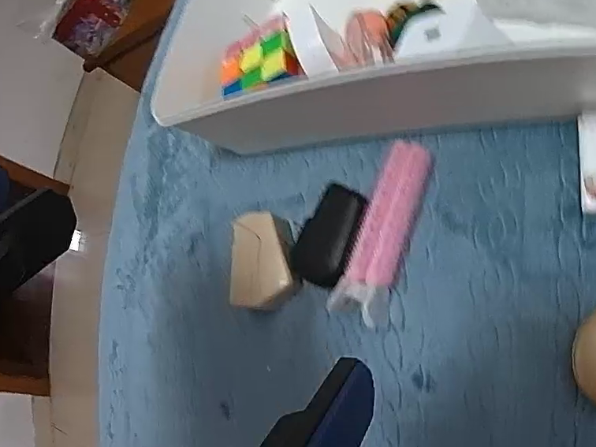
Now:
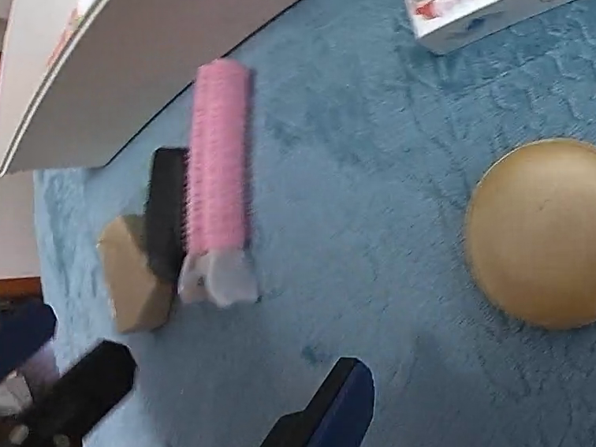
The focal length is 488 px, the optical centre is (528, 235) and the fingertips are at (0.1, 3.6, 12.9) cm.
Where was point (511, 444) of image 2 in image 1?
out of view
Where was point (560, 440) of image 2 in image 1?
out of view
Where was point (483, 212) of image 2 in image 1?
[587, 331]
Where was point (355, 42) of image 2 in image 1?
[526, 181]
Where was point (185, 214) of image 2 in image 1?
[352, 246]
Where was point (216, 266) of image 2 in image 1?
[372, 297]
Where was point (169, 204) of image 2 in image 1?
[332, 230]
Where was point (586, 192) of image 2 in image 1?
out of view
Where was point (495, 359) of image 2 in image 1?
[561, 421]
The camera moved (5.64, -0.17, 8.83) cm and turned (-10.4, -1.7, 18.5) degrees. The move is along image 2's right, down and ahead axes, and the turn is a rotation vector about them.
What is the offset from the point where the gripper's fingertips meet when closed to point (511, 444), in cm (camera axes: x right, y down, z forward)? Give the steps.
In image 1: out of view, so can't triangulate
Depth by eye: about 15.7 cm
Right of the camera: about -0.6 cm
Down from the camera: about 7.2 cm
From the fingertips = (right, down, depth) - fingertips = (-0.6, 7.2, 15.7) - (0.1, 3.6, 12.9) = (-0.7, 3.6, 2.8) cm
Between the fingers? no
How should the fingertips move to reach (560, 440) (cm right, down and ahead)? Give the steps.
In image 1: out of view, so can't triangulate
Depth by eye: about 15.2 cm
Right of the camera: about 1.1 cm
Down from the camera: about 6.8 cm
From the fingertips = (right, down, depth) - fingertips = (1.1, 6.8, 15.2) - (0.1, 3.6, 12.9) = (1.0, 3.2, 2.3) cm
Between the fingers? no
